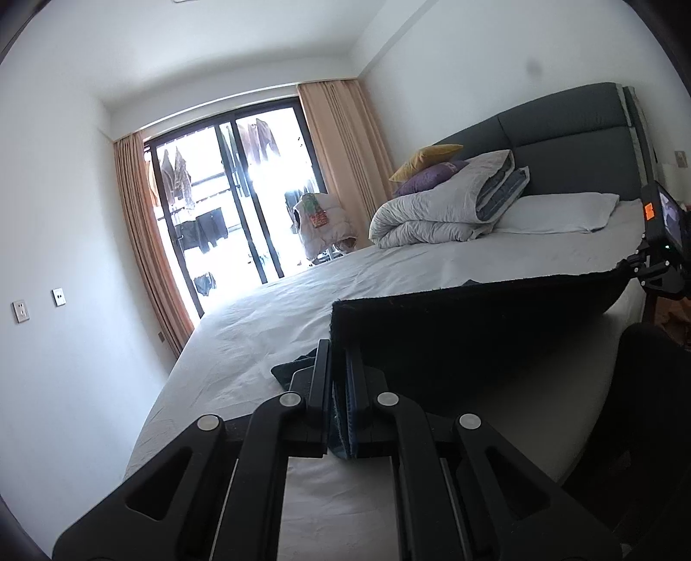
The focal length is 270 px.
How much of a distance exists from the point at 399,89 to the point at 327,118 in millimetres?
836

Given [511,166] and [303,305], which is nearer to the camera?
[303,305]

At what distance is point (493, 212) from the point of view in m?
1.163

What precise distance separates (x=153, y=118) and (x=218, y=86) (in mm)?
736

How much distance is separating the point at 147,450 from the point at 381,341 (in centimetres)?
52.7

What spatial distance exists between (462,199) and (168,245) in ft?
8.800

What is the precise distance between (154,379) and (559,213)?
109.84 inches

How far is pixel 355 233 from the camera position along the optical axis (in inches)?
101.81

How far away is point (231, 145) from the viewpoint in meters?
2.459

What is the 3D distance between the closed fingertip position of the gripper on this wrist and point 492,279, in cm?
67.3

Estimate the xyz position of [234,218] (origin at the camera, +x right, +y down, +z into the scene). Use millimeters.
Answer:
(-1182, -638, 2686)

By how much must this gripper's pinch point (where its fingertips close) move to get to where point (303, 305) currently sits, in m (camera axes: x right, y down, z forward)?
(-0.149, 0.074, 0.869)

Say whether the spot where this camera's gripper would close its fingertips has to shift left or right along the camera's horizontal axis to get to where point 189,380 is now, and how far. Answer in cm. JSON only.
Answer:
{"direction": "left", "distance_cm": 41.2}

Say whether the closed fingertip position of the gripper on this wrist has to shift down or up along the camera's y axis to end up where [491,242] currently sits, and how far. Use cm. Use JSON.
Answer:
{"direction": "up", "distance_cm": 18.5}

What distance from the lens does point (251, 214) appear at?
2.678 m

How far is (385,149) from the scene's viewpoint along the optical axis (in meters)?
2.809

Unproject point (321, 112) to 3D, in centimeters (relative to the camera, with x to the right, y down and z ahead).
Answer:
(-23.6, -175.5, 245.0)

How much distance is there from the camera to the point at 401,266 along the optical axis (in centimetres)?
111.8

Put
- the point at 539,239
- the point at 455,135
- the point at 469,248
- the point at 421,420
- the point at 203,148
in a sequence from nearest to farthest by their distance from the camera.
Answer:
1. the point at 421,420
2. the point at 539,239
3. the point at 469,248
4. the point at 455,135
5. the point at 203,148

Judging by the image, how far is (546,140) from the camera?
1066mm

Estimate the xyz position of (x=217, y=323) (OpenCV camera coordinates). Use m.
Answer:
(-0.587, 0.214, 1.127)

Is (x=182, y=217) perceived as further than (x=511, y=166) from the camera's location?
Yes

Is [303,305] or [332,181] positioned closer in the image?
[303,305]

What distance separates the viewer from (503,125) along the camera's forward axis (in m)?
1.303

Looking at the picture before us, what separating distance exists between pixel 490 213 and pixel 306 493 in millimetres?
1339

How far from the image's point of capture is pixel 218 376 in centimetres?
58.1

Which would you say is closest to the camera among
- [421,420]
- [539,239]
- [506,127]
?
[421,420]
